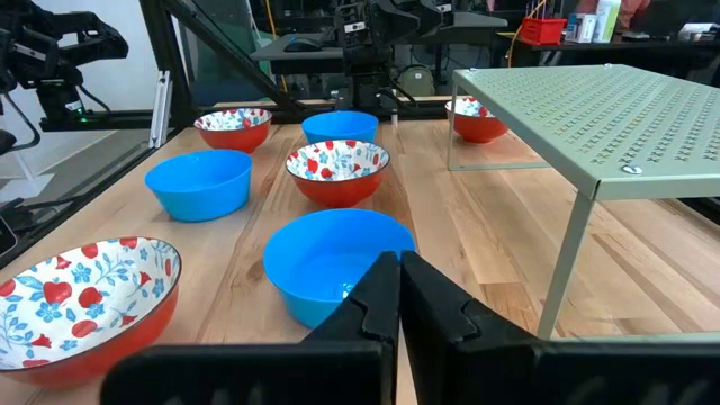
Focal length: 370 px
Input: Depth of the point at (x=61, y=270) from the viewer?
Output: 273 mm
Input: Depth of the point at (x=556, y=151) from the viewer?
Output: 223 mm
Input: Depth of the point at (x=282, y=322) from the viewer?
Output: 286 mm
